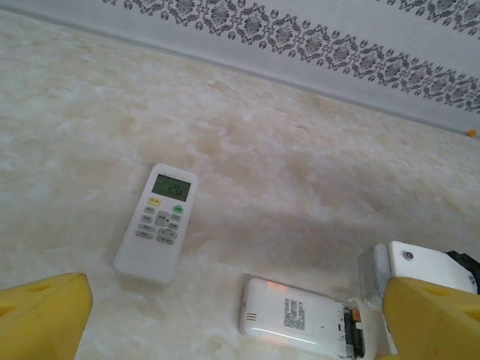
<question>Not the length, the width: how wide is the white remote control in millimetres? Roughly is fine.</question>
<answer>54 mm.</answer>
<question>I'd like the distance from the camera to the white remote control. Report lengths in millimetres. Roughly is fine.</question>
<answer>273 mm.</answer>
